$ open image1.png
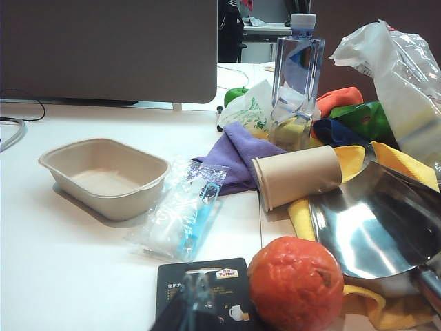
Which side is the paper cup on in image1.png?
Right.
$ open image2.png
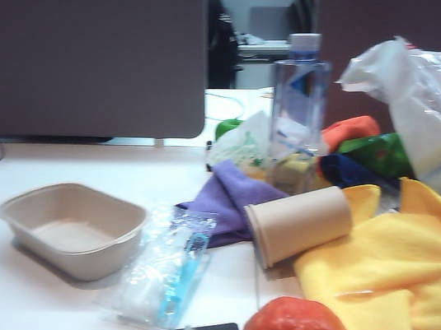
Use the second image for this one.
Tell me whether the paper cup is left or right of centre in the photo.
Right.
